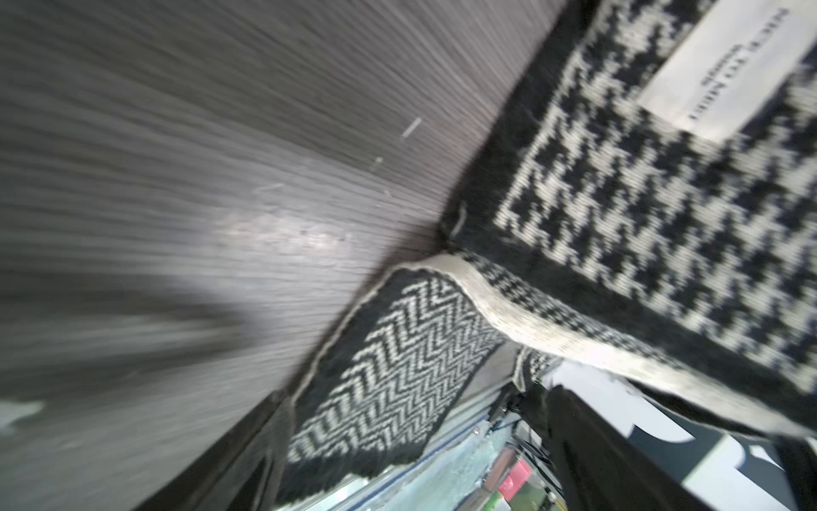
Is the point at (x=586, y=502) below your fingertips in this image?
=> yes
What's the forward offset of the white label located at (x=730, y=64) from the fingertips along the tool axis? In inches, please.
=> 3.2
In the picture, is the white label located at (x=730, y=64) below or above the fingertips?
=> above
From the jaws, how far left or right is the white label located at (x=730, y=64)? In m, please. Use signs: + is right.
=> 0.138
